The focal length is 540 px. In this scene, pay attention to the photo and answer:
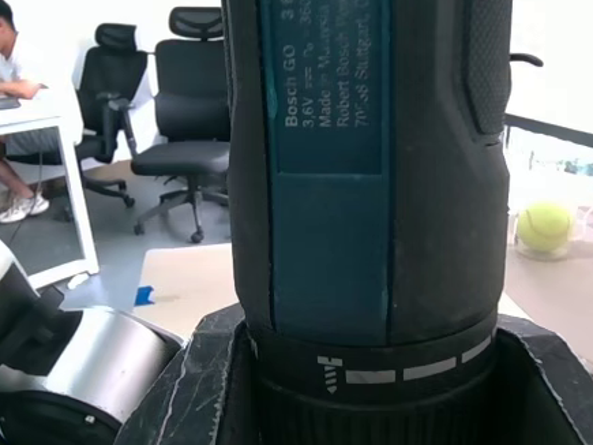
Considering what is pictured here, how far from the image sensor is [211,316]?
0.278 ft

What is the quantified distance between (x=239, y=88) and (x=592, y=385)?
0.188 ft

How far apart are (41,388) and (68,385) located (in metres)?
0.01

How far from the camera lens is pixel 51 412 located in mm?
250

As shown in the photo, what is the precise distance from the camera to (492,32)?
6.2cm

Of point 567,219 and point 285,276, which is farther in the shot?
point 567,219

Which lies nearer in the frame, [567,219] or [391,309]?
[391,309]

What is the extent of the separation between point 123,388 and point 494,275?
0.768ft

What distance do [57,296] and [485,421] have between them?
0.25 metres

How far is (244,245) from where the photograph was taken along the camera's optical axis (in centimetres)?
7.1

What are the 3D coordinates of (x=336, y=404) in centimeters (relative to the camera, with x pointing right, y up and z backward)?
(0.5, -2.4, -6.9)

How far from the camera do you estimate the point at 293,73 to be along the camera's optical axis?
0.06m

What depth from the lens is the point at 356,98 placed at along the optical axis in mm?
61

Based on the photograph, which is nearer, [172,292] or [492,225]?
[492,225]

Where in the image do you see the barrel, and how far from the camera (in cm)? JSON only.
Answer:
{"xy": [370, 209], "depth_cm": 6.3}

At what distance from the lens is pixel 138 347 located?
0.906ft

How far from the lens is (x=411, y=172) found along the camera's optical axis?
0.06 meters

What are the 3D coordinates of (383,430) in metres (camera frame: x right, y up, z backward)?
(0.012, -0.028, -0.069)
